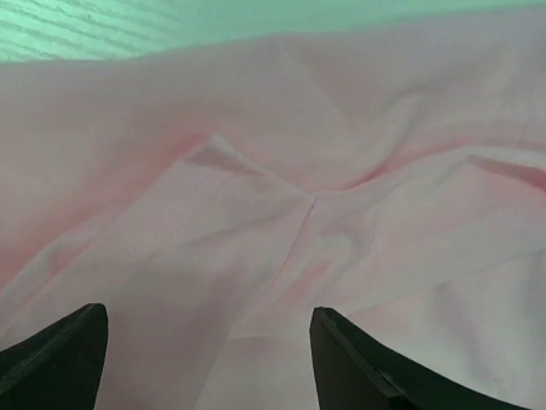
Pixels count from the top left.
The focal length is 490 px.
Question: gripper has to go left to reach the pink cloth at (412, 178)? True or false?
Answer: false

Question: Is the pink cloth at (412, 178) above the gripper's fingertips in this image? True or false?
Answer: true

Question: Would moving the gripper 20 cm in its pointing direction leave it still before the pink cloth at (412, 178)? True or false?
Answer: false

